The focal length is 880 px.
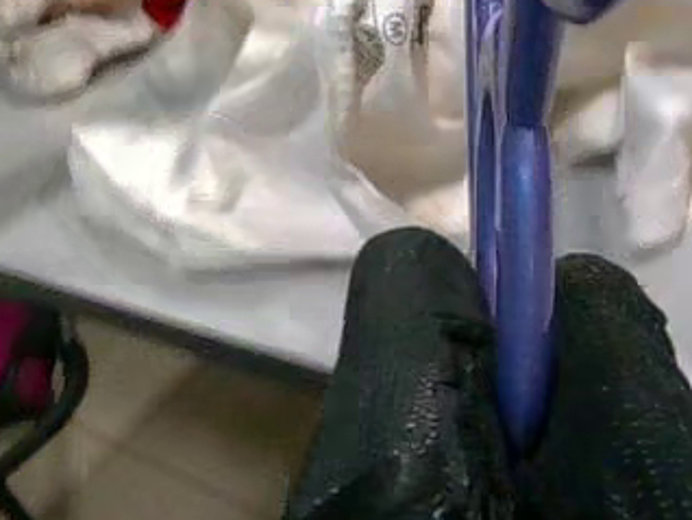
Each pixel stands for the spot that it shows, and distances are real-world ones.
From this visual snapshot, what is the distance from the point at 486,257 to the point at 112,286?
0.922 ft

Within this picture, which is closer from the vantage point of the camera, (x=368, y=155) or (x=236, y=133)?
(x=368, y=155)

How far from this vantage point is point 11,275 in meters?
0.383

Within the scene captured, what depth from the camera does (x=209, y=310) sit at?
31.0cm

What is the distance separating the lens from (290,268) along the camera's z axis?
314 millimetres

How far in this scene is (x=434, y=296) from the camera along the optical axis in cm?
7.4

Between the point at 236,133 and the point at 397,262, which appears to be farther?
the point at 236,133

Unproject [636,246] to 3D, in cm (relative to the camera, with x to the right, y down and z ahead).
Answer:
(8.9, -0.4, 26.5)

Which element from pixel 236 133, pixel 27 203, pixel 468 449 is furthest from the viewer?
pixel 27 203

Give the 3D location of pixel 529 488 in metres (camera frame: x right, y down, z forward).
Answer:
(0.014, 0.017, 0.067)

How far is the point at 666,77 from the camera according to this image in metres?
0.263

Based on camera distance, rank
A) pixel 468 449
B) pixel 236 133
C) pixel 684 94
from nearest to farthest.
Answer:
pixel 468 449 → pixel 684 94 → pixel 236 133

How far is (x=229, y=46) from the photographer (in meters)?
0.395

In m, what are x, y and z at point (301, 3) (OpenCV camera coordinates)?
(-0.018, -0.105, 0.361)

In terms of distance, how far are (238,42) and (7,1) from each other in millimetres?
265

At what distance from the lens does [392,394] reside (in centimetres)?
6.5

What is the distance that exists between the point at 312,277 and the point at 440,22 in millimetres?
95

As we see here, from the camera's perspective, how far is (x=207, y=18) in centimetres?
39.5

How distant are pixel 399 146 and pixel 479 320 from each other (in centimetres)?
22.1

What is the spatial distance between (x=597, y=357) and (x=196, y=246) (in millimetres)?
280

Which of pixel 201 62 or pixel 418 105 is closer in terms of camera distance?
pixel 418 105

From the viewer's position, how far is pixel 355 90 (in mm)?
274

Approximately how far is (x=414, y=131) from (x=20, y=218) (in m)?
0.219
